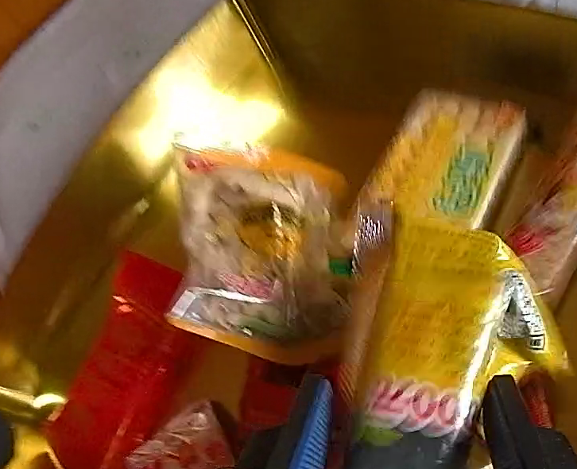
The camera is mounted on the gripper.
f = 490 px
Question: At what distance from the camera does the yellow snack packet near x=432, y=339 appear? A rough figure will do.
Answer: Its depth is about 10 cm.

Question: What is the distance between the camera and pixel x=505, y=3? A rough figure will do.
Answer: About 18 cm.

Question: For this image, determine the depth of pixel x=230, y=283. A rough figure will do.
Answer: 18 cm, roughly.

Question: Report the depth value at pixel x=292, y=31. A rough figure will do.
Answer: 28 cm.

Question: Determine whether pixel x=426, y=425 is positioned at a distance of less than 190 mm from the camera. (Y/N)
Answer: Y.

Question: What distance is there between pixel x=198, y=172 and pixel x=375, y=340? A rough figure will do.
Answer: About 11 cm, straight-line.

